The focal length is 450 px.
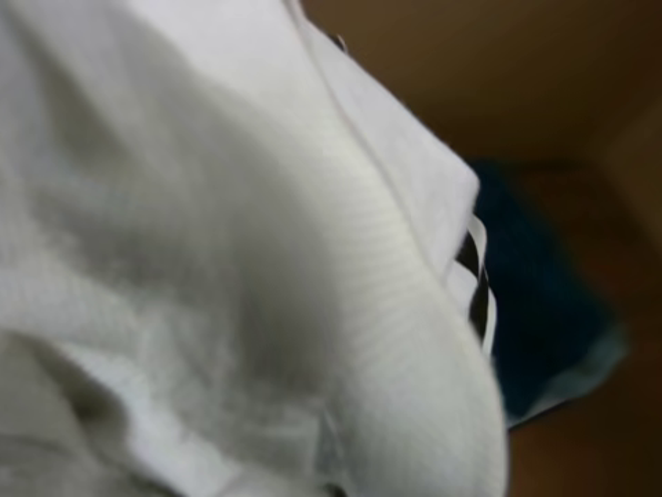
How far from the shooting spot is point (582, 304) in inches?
17.98

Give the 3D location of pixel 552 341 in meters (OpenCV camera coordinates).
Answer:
(0.212, 0.089, 0.433)

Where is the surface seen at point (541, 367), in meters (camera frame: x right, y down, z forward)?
(0.198, 0.112, 0.425)

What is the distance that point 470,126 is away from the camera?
21.42 inches

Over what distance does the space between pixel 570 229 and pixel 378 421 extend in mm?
642

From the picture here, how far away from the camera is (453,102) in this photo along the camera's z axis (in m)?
0.502

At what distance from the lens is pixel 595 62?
511 millimetres

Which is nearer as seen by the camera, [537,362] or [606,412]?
[537,362]

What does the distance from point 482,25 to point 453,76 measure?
0.057m

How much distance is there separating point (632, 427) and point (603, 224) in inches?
10.99

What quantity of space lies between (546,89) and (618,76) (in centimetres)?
9.7

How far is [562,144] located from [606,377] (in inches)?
12.38

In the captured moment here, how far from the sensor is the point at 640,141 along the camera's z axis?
61.2 centimetres

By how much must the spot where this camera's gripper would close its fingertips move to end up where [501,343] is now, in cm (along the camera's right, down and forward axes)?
(16.0, 5.3, 32.3)

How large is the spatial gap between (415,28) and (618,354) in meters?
0.385

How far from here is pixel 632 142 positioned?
2.046 feet

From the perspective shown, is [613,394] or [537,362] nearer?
[537,362]

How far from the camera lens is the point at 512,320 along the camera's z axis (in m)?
0.427

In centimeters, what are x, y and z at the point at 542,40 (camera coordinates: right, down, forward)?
(21.9, -21.5, 46.5)

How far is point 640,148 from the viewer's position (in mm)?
614

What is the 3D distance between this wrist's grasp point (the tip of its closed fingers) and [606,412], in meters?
0.511

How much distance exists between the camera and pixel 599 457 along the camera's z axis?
45.7cm
